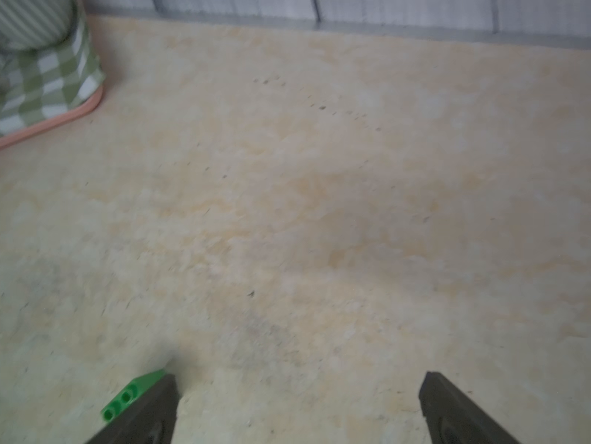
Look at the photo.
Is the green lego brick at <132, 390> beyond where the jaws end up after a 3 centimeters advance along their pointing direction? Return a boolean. true
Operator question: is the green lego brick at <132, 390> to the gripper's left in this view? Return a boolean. true
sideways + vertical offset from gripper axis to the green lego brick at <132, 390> 13.4 centimeters left, then 9.7 centimeters down
